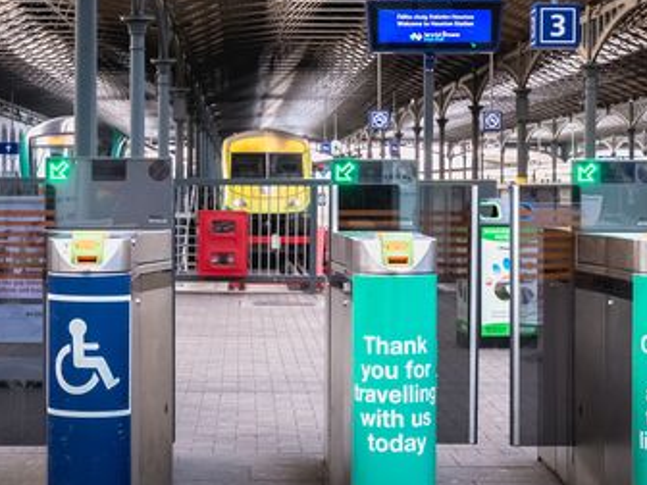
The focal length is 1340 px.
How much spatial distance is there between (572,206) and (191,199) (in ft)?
38.6

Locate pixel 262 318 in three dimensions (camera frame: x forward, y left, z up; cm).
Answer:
(1692, 77, -96)

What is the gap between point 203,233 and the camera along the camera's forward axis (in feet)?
63.7

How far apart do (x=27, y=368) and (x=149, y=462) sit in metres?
3.53

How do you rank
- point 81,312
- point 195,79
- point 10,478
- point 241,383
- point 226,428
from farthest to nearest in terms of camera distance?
point 195,79
point 241,383
point 226,428
point 10,478
point 81,312

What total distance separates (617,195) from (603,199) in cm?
9

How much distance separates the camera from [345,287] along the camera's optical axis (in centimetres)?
619

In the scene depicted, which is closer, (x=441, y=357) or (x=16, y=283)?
(x=16, y=283)

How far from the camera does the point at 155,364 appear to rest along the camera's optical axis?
21.2ft

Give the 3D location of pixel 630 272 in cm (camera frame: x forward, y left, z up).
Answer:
(611, -137, -13)

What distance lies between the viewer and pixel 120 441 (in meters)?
5.77

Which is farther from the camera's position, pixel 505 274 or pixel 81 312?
pixel 505 274

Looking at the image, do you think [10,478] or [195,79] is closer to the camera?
[10,478]

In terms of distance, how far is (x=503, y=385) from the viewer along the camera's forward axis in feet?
36.2

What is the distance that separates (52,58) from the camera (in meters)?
53.1

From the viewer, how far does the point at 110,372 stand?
5.75m

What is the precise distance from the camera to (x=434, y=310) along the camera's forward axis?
594 centimetres

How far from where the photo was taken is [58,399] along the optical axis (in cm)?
575

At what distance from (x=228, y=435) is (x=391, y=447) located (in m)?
2.83

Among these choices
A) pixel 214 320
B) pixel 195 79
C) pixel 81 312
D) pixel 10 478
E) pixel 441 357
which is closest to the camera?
pixel 81 312

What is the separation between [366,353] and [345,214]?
1.38m

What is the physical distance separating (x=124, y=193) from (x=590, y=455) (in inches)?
118

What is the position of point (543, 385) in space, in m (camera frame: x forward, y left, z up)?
(7.51, -1.21, -0.79)
